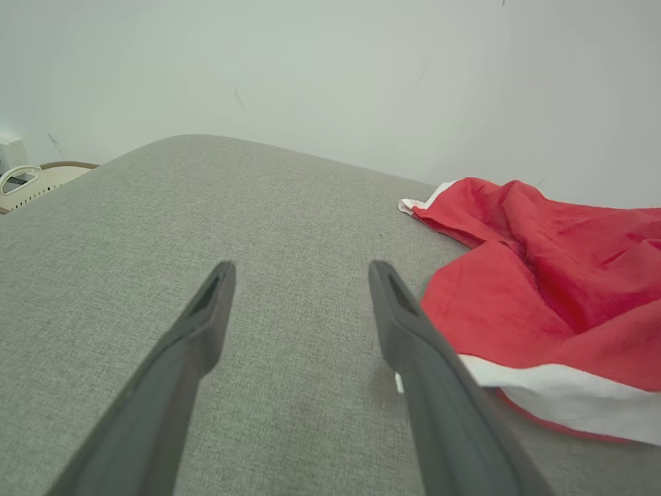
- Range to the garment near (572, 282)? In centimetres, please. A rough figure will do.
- ~24 cm.
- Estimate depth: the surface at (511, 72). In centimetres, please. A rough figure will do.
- ~52 cm.
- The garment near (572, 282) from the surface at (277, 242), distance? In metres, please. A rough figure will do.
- ~0.21 m.
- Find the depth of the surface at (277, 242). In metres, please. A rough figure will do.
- ~0.26 m.
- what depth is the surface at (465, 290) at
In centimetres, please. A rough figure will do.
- ~24 cm.
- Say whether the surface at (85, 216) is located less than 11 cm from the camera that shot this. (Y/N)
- N.
